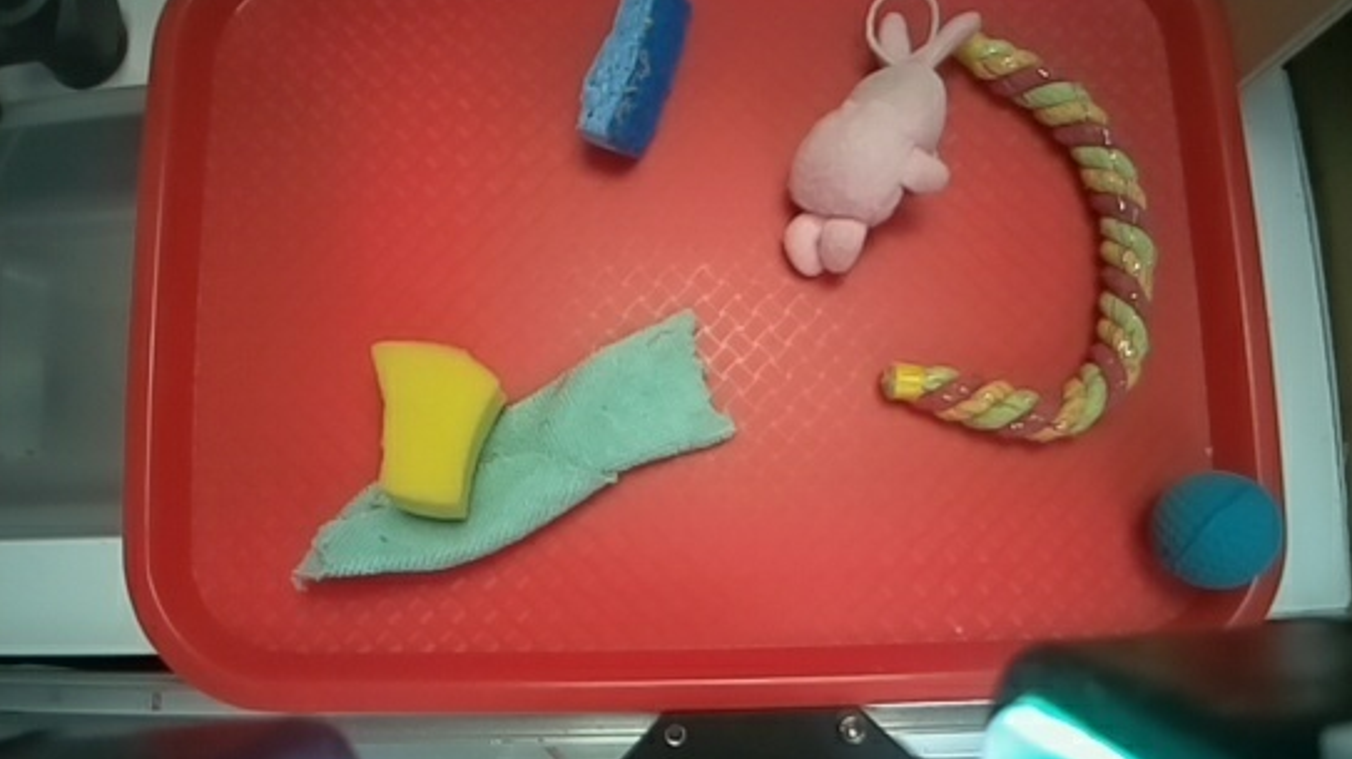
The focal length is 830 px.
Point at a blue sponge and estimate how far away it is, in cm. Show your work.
Position in the image: (636, 63)
Edges: (600, 47), (675, 74)
Apparent size = √((675 − 600)² + (74 − 47)²) = 80 px
Real size ≈ 2.8 cm
Distance from the camera = focal length × real size ÷ apparent size = 830 × 2.8 ÷ 80 = 29.1 cm
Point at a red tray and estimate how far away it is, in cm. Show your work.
Position in the image: (215, 618)
Edges: (132, 307), (1260, 292)
Apparent size = √((1260 − 132)² + (307 − 292)²) = 1128 px
Real size ≈ 40.1 cm
Distance from the camera = focal length × real size ÷ apparent size = 830 × 40.1 ÷ 1128 = 29.5 cm
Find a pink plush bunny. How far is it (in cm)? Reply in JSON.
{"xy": [865, 143], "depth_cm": 26.4}
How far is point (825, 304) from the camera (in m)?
0.292
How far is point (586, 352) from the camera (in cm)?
29.1
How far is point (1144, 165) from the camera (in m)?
0.295
